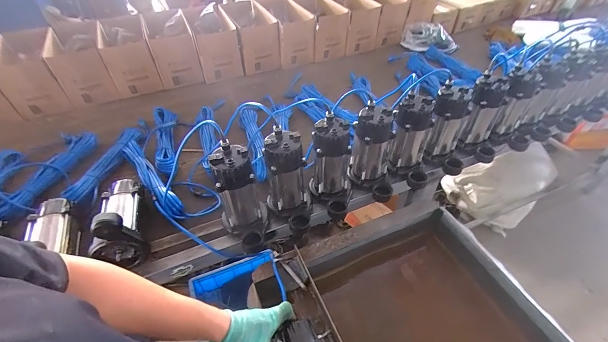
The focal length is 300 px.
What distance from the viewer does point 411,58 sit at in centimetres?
139.4

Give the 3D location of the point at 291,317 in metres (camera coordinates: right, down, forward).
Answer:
(-0.023, 0.271, 0.553)

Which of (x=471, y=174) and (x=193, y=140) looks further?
(x=471, y=174)

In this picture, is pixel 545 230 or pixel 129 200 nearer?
pixel 129 200

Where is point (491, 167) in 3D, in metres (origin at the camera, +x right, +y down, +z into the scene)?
(1.060, -0.018, 1.697)

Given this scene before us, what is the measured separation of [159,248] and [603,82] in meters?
1.516

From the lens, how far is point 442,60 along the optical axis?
4.528 feet

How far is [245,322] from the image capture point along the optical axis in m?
0.484

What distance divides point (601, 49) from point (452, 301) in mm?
989

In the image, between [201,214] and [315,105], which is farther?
[315,105]

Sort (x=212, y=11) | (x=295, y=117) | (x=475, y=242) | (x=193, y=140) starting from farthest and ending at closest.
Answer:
(x=212, y=11) → (x=295, y=117) → (x=193, y=140) → (x=475, y=242)

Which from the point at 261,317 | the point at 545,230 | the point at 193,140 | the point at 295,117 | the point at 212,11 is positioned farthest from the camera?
the point at 545,230

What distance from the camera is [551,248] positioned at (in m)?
1.539

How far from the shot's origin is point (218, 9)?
1.310m

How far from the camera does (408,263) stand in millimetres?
819

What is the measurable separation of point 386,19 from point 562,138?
61.27 inches

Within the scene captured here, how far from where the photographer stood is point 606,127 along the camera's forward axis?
1851 millimetres

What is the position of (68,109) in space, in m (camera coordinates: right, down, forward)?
(-0.914, -0.237, 1.161)

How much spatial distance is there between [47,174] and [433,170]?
1.173 m

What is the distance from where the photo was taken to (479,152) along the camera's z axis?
0.946m

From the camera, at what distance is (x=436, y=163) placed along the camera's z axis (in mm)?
910

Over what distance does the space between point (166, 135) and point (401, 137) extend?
2.577 feet

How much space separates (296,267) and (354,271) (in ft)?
0.748
